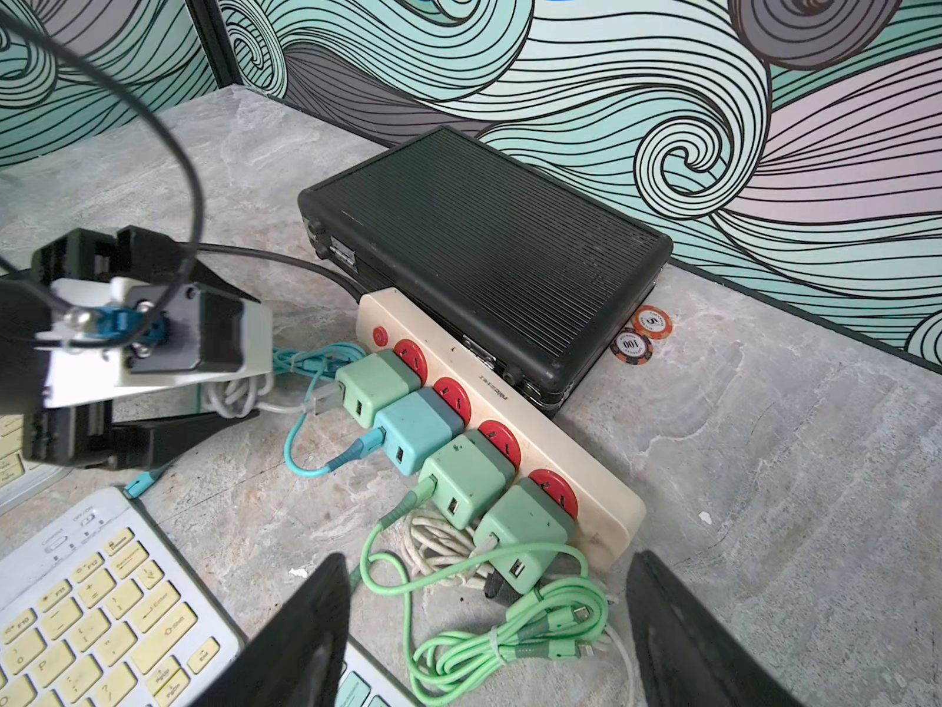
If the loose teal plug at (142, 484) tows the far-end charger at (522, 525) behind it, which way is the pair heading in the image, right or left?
left
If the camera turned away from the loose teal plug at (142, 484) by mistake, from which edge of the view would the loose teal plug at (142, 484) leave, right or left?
left
